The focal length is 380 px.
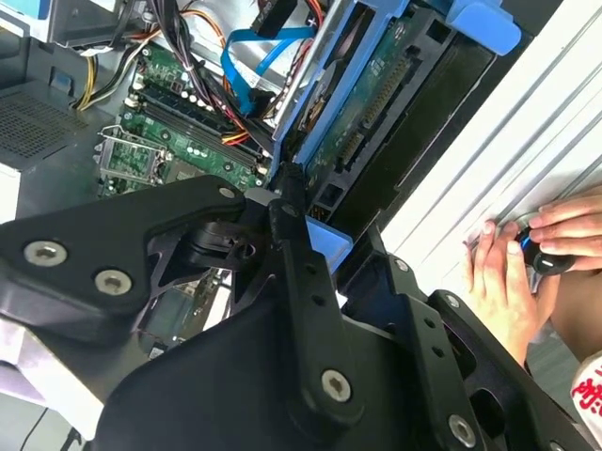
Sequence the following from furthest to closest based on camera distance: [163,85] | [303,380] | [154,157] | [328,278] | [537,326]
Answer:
[537,326] > [154,157] > [163,85] > [328,278] > [303,380]

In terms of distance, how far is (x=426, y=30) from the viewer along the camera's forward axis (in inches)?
4.07

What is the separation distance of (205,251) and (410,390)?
0.209 feet

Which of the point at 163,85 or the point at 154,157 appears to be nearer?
the point at 163,85

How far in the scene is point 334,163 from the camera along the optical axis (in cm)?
12.6

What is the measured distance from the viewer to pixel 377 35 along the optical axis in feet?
0.394

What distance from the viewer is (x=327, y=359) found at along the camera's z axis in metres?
0.066

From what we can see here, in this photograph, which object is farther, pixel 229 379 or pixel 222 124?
pixel 222 124

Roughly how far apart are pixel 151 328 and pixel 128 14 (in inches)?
12.09

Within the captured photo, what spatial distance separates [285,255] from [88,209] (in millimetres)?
44

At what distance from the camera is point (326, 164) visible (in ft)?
0.432

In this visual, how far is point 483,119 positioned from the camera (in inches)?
15.45

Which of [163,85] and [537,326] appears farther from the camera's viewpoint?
[537,326]

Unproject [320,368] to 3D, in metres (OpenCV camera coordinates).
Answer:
(0.004, 0.025, 0.064)

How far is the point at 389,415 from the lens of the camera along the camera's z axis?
69 millimetres

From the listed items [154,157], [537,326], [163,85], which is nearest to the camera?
[163,85]

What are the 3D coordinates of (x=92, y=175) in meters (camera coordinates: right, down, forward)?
(-0.237, -0.056, 0.426)

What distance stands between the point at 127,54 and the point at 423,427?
405mm

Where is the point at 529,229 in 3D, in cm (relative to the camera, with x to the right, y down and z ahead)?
(26.6, 0.7, 42.9)

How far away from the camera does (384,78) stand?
4.43 inches

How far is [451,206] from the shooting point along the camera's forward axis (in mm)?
448

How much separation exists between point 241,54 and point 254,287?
33.8 cm

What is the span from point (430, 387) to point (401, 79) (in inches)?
3.33
